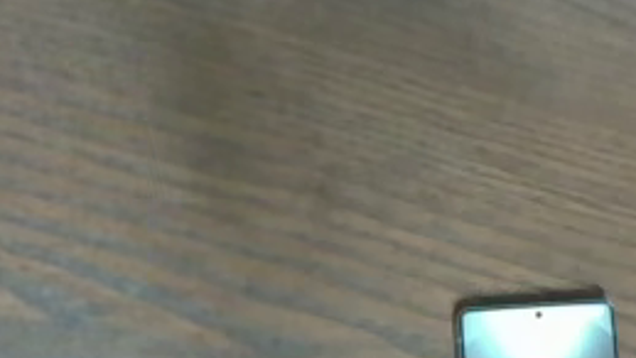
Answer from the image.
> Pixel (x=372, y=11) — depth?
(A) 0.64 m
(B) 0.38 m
(B) 0.38 m
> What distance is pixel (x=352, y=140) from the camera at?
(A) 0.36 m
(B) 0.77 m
(A) 0.36 m
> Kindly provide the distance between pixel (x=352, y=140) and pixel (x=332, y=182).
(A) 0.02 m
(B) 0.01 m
(A) 0.02 m
